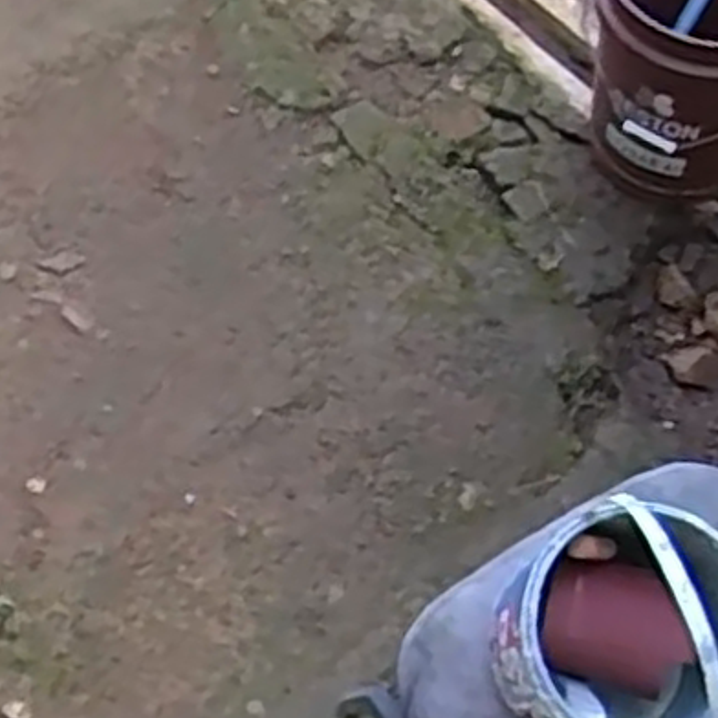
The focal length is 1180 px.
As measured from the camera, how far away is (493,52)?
1890 millimetres

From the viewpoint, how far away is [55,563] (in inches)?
62.36

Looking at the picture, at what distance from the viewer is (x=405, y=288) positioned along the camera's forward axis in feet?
5.574

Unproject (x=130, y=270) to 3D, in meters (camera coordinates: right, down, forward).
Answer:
(-0.332, -0.131, 1.759)

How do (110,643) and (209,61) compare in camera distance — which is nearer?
(110,643)

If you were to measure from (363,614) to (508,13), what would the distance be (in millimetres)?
1019

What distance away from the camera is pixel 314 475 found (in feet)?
5.270

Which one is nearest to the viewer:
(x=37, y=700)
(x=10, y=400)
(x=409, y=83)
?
(x=37, y=700)

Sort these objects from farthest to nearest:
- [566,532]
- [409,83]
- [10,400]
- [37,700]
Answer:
[409,83] > [10,400] > [37,700] > [566,532]

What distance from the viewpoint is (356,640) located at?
1504 millimetres

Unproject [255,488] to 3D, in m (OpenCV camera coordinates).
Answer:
(-0.136, 0.171, 1.606)

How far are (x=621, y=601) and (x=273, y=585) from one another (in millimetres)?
703

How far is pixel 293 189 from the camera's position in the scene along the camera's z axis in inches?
70.49

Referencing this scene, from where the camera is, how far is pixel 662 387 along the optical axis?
167.7cm

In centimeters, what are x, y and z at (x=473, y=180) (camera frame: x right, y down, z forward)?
(17.4, -27.3, 178.6)

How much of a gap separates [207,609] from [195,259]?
51.2cm

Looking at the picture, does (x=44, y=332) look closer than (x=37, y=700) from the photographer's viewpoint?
No

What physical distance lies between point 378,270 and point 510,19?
527mm

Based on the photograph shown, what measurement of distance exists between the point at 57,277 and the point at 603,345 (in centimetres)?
79.5

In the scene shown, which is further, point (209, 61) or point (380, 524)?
point (209, 61)

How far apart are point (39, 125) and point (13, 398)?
1.506 ft

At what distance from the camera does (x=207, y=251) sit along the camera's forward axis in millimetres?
1766

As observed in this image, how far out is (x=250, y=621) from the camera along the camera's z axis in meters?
1.518
